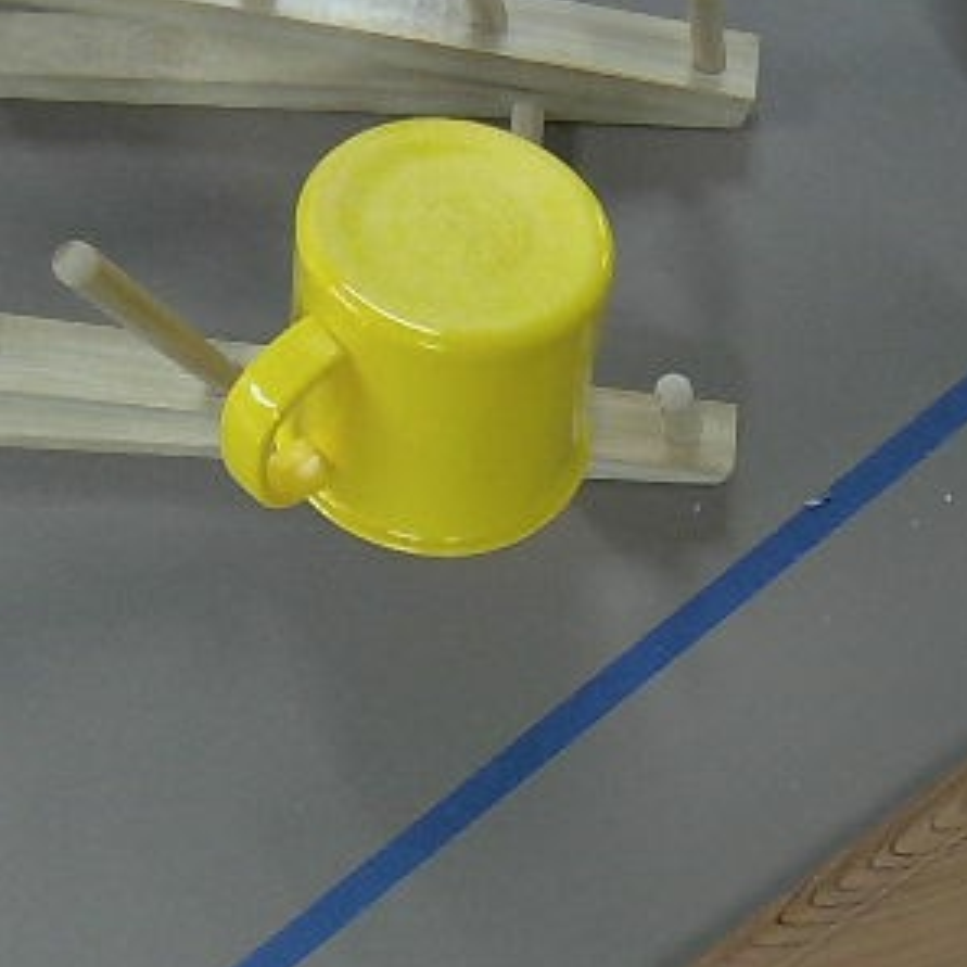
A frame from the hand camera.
<question>how far away is the yellow cup from the camera in this shot
No need to be exact.</question>
<answer>The range from the camera to the yellow cup is 31 cm.</answer>
<question>Work out how long the yellow cup is. No need to be exact.</question>
<answer>The physical length of the yellow cup comes to roughly 9 cm.</answer>
<question>Let's figure out how wide the yellow cup is. No need to be exact.</question>
<answer>The yellow cup is approximately 7 cm in width.</answer>
